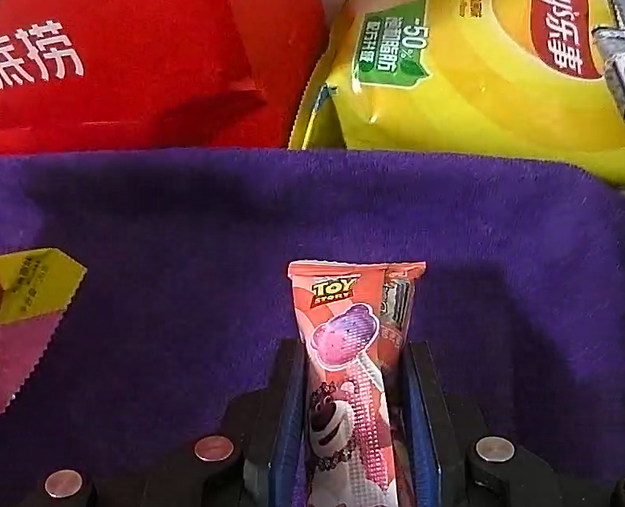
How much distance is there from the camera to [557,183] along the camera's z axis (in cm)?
14.7

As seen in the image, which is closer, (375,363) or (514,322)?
(375,363)

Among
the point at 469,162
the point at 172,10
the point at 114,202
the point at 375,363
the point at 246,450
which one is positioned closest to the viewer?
the point at 246,450

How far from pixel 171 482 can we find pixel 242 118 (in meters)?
0.140

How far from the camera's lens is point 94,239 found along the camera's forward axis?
211mm

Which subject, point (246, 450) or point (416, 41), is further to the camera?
point (416, 41)

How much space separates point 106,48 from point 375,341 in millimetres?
135

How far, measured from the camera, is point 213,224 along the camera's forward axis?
0.643 feet

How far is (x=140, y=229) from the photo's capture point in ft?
0.677

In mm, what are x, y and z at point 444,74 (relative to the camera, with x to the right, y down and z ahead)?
(49, -67, 171)

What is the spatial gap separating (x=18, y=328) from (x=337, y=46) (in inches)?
6.63

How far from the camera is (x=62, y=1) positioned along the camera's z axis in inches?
5.37

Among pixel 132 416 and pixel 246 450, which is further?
pixel 132 416

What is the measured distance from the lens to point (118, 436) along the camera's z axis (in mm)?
165

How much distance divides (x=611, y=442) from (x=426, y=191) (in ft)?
0.330

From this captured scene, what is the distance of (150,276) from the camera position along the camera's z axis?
0.197 metres

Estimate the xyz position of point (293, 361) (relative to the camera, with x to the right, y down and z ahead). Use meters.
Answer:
(-0.004, 0.023, 0.104)

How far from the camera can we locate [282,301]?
180mm

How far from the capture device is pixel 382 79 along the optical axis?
17.5 centimetres

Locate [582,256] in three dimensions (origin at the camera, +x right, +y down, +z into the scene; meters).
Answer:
(0.082, 0.002, 0.135)

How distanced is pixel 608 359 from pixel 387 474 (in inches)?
2.84

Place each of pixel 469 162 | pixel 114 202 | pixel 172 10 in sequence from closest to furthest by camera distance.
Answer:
pixel 172 10
pixel 469 162
pixel 114 202

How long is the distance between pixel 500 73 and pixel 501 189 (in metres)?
0.050
